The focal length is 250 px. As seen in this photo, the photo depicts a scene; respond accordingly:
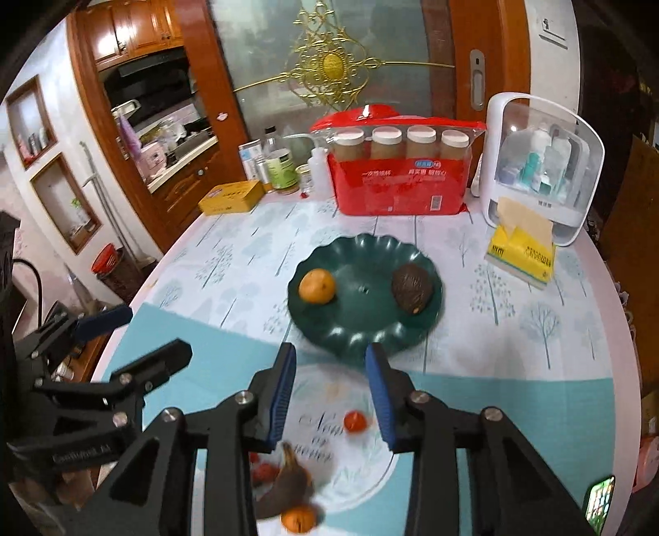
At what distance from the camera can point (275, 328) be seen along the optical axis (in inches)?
15.38

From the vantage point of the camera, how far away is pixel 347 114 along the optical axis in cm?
39.3

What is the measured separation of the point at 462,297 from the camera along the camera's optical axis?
0.37 meters

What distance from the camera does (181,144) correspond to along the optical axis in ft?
4.18

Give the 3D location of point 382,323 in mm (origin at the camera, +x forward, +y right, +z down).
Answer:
(360, 77, 57)

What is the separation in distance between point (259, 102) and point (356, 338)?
2.240 feet

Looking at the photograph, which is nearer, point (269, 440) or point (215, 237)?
point (269, 440)

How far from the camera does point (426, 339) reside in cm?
33.6

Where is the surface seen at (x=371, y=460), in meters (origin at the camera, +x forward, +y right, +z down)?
(0.244, 0.049, 0.211)

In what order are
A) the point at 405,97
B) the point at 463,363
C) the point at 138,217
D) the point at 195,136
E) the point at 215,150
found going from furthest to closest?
1. the point at 215,150
2. the point at 195,136
3. the point at 138,217
4. the point at 405,97
5. the point at 463,363

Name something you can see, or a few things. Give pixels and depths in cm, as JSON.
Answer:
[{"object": "dark brown banana", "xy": [286, 483], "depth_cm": 19.6}, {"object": "dark avocado", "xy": [412, 288], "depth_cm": 33.4}, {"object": "orange", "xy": [317, 286], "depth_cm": 37.1}, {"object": "dark green scalloped plate", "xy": [363, 325], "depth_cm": 36.4}]

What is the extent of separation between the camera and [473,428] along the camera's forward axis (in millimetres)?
64

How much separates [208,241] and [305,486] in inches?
23.00

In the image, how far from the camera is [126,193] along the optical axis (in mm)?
939

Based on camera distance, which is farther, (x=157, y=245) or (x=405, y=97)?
(x=157, y=245)

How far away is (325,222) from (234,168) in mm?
458

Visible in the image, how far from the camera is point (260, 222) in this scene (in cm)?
60.0

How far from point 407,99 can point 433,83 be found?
3.45 inches
